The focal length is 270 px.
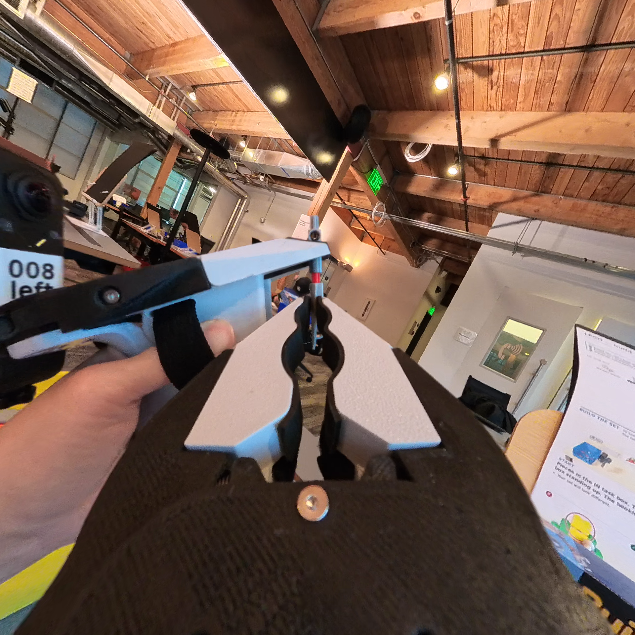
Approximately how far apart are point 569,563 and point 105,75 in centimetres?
710.3

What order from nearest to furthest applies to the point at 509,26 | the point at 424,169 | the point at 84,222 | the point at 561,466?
the point at 561,466, the point at 84,222, the point at 509,26, the point at 424,169

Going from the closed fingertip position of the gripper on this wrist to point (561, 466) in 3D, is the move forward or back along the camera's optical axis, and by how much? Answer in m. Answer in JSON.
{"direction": "forward", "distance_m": 0.204}

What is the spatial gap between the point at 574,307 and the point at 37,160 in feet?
17.536

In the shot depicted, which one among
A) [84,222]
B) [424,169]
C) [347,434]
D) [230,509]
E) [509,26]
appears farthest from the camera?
[424,169]

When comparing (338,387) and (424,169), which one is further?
(424,169)

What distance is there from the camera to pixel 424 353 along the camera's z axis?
440.1 cm

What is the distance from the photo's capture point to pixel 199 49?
3.526 m

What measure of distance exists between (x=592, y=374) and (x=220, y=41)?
2.927 metres

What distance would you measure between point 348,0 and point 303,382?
3653mm

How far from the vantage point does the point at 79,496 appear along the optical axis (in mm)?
114

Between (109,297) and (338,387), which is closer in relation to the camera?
(338,387)

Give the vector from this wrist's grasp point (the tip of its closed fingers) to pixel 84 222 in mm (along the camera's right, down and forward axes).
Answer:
(-1375, -550, 1424)

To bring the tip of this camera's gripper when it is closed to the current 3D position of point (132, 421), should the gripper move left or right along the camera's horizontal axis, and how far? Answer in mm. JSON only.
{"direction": "left", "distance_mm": 82}

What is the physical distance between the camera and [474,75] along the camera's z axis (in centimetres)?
245.0

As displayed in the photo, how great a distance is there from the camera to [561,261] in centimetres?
363.4

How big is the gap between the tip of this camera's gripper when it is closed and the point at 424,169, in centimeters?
485.1

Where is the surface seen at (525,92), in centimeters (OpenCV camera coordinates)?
(186.1, -201.5, 238.1)

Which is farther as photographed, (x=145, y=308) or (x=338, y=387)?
(x=145, y=308)

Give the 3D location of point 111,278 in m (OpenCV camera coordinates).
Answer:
(-0.081, -0.015, 0.105)

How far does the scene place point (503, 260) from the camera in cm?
407.5

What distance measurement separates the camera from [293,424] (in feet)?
0.237

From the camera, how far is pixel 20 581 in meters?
0.203

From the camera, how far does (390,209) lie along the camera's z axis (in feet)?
16.236

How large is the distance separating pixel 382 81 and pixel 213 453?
158.16 inches

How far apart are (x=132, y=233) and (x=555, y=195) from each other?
606.8 centimetres

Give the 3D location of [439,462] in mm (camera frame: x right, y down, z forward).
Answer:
(28, 33, 60)
